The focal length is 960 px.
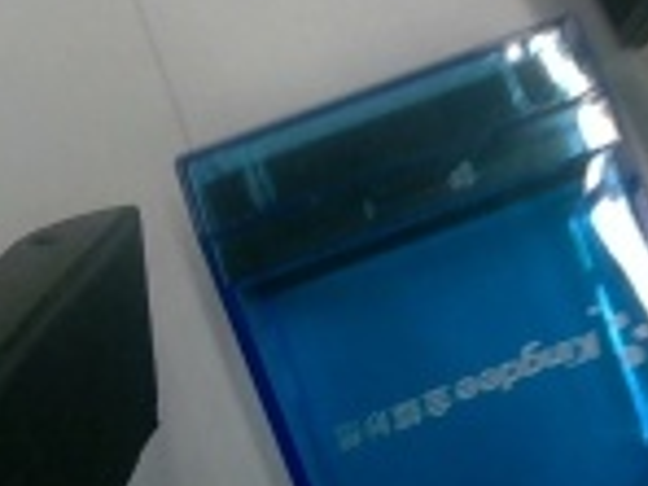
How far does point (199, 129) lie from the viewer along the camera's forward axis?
13.5 cm

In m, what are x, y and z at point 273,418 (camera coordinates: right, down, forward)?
(-0.005, 0.020, 0.109)

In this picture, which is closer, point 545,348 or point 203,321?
point 545,348

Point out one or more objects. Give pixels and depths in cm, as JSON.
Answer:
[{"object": "blue translucent card case", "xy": [457, 339], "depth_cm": 10.6}]

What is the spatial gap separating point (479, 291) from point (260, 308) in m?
0.025

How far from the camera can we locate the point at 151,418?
10.1 centimetres

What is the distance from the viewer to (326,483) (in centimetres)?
10.6

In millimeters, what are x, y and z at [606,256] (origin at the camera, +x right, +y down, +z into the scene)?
(32, 1, 105)

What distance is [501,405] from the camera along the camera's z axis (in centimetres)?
10.4

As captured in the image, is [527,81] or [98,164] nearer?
[527,81]

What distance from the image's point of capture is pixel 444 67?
0.109 metres

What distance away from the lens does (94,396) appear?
8.6 centimetres

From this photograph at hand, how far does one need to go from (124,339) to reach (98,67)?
0.190ft

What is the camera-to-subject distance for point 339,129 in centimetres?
10.9

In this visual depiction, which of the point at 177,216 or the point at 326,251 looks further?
the point at 177,216

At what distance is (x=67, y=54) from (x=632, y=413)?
0.300ft

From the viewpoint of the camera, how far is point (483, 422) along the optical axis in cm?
10.4

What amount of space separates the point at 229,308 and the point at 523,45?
1.79 inches
